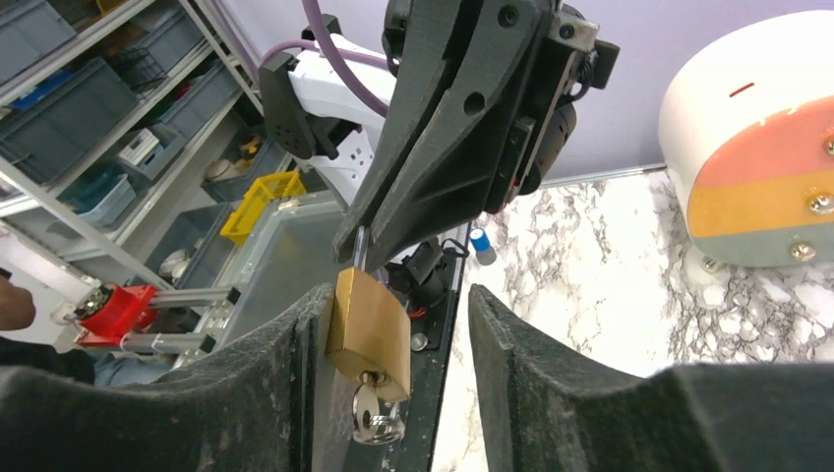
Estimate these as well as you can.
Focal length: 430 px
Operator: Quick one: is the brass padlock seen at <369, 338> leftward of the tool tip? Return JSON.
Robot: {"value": true}
